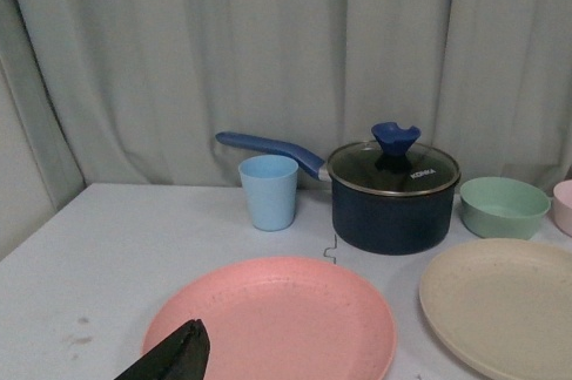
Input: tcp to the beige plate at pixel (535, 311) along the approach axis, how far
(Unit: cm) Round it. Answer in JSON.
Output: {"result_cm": 30}
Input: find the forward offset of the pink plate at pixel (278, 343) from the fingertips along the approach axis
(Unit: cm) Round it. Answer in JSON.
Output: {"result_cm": 25}
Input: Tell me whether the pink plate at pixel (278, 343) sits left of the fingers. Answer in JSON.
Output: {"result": true}
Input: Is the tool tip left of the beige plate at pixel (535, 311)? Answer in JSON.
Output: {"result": true}
